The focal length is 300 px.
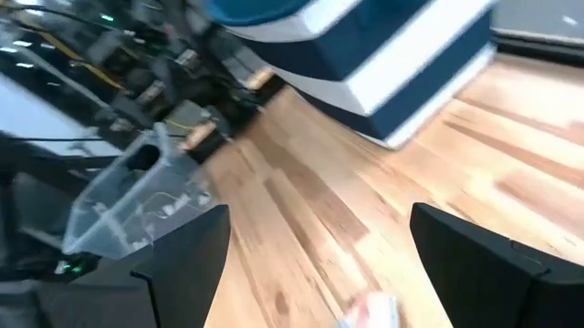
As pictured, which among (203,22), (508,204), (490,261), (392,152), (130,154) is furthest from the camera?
(203,22)

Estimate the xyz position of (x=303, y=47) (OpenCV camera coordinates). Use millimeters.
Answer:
(6, -121, 307)

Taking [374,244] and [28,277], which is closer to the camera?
[374,244]

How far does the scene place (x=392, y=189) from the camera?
41.0 centimetres

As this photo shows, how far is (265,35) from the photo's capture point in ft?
1.088

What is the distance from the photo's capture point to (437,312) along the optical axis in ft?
0.986

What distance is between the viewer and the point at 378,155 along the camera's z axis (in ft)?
1.494

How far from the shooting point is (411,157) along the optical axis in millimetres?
421

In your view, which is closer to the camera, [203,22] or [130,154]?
[130,154]

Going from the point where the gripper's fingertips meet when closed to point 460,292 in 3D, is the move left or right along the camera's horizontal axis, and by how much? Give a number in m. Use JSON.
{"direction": "right", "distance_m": 0.034}

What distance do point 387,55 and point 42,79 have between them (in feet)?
11.638

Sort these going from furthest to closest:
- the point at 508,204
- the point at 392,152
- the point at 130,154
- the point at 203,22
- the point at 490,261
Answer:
1. the point at 203,22
2. the point at 130,154
3. the point at 392,152
4. the point at 508,204
5. the point at 490,261

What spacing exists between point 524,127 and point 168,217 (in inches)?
23.53

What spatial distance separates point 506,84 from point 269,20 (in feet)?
1.098

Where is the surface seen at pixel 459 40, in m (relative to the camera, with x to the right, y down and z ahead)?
(0.209, -0.160, 0.380)

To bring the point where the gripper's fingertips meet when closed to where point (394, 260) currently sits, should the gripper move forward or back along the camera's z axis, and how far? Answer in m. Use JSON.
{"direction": "forward", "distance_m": 0.244}

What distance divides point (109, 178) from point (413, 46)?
0.647 m

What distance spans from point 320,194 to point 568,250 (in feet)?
0.970

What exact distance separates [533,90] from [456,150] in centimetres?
12.1

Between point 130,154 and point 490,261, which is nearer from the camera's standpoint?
point 490,261

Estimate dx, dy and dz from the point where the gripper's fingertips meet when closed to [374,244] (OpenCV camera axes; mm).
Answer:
(87, 85, 269)

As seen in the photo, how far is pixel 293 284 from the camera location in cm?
40.7

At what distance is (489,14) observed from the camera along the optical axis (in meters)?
0.382

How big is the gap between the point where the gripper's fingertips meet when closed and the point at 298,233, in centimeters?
35.4

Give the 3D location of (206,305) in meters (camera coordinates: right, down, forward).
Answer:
(-0.026, 0.041, 0.085)

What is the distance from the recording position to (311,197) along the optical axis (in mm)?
481

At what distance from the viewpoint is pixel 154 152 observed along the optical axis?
2.151ft
